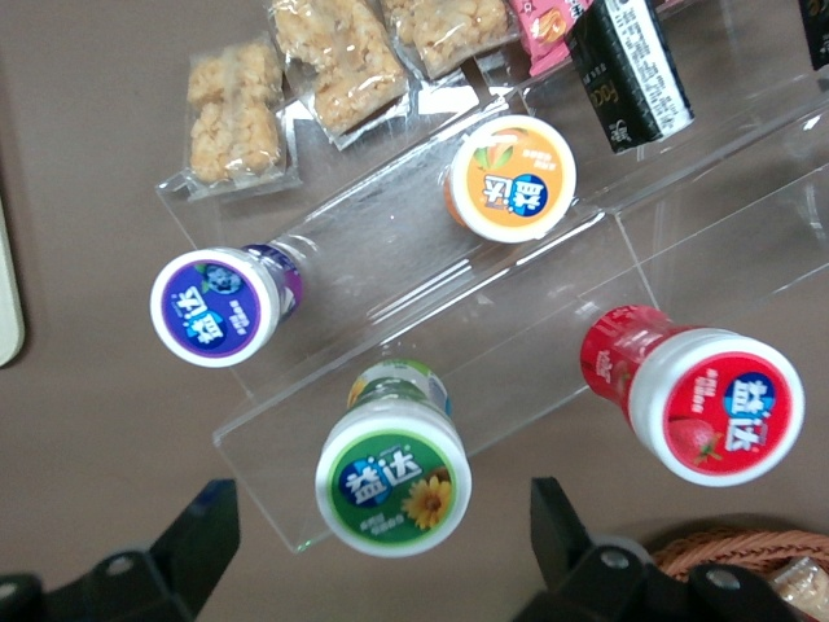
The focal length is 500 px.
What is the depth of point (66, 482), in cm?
42.1
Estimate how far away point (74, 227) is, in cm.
38.8
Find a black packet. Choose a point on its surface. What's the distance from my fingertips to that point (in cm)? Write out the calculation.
Where the fingertips would meet: at (388, 483), depth ~ 15.5 cm
Black packet: at (619, 52), depth ~ 23.6 cm
Ahead = object depth - fingertip depth = 23.6 - 15.5 = 8.1 cm
Right of the fingertips ~ 10.5 cm
Down from the fingertips ~ -17.7 cm
Total distance = sqrt(ahead**2 + right**2 + down**2) = sqrt(8.1**2 + 10.5**2 + (-17.7)**2) = 22.1 cm
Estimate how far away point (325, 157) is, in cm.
37.6
